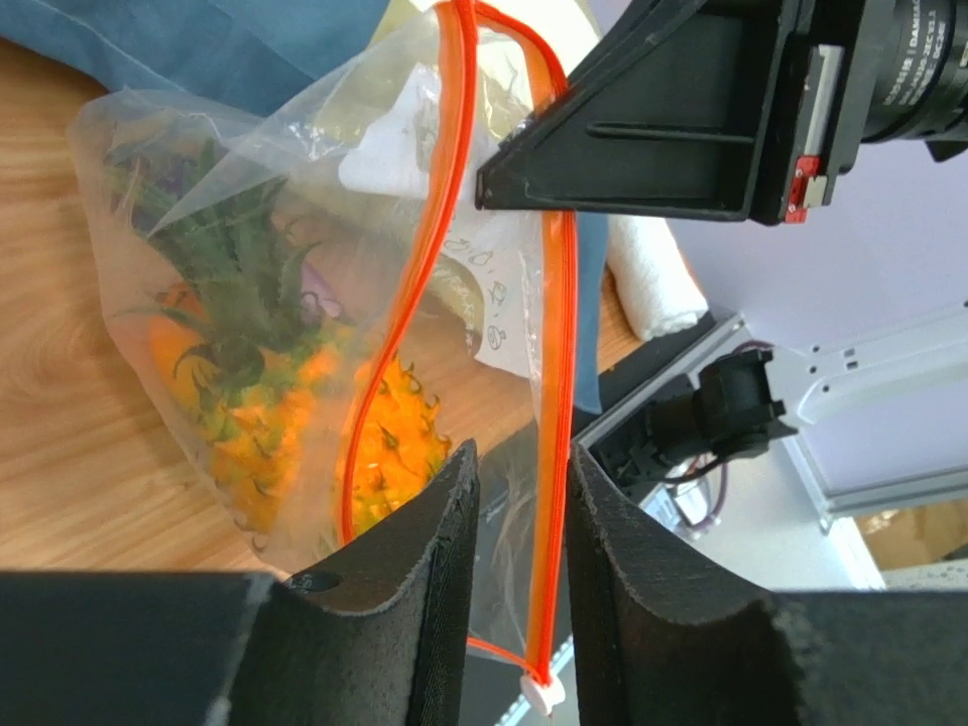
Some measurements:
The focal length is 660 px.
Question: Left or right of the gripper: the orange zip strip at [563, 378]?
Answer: Right, judging by the image.

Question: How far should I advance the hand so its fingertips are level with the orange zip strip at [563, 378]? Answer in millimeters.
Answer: It's 43mm.

